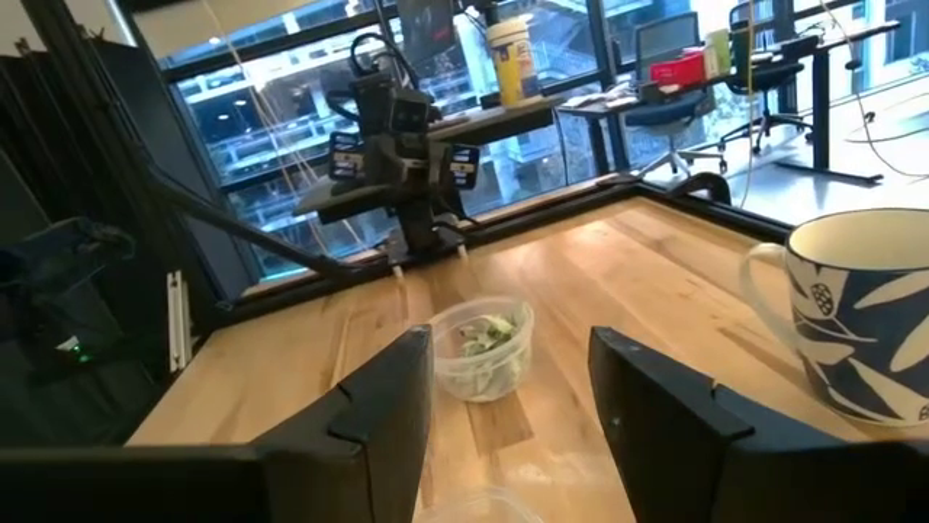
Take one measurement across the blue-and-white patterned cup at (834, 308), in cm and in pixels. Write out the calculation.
True size ≈ 12.1 cm
Endpoints: (834, 215), (834, 408)
Size in pixels = 408 − 215 = 193 px
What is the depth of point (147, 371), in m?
0.751
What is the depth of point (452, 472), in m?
0.331
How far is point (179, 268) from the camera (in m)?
0.711
